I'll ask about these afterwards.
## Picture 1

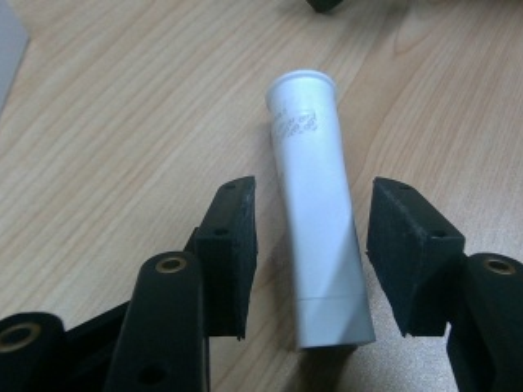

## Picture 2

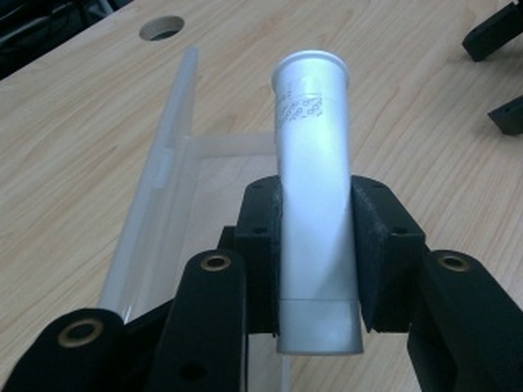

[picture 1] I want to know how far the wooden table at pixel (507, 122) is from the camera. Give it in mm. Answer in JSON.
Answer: {"value_mm": 141}
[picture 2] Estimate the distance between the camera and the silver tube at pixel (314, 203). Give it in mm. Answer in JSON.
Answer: {"value_mm": 96}
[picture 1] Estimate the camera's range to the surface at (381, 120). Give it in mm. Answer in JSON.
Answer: {"value_mm": 144}
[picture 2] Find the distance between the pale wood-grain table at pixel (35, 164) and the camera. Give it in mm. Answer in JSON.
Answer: {"value_mm": 286}
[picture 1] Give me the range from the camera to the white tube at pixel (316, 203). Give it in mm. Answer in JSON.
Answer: {"value_mm": 93}
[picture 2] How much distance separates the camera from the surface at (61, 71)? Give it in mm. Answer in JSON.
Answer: {"value_mm": 361}
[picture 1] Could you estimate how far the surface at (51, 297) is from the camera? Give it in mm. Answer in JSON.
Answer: {"value_mm": 116}
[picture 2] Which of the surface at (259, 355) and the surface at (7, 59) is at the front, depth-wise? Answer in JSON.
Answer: {"value": "surface at (259, 355)"}
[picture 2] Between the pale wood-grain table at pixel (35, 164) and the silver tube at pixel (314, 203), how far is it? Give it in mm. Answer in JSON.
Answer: {"value_mm": 271}
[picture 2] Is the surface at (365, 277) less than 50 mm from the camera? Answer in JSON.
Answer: {"value": false}
